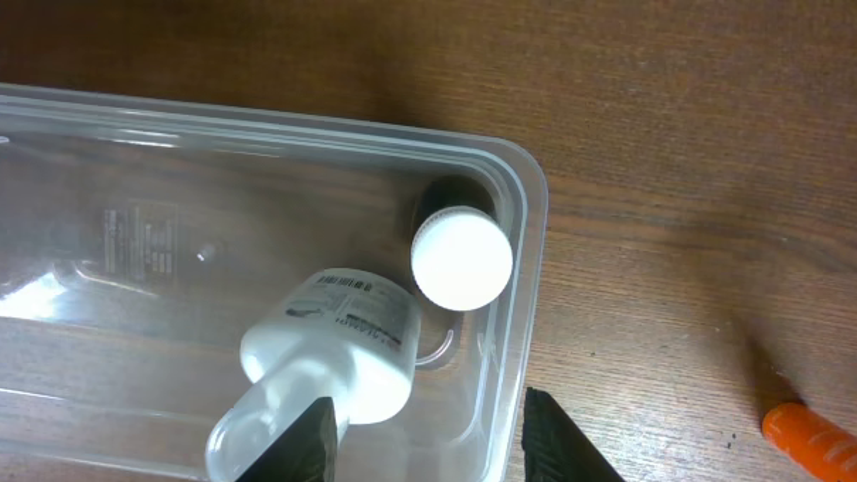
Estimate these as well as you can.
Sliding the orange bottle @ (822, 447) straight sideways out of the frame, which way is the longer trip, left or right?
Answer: Left.
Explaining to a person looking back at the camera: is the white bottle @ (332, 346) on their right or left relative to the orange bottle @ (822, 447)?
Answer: Right.
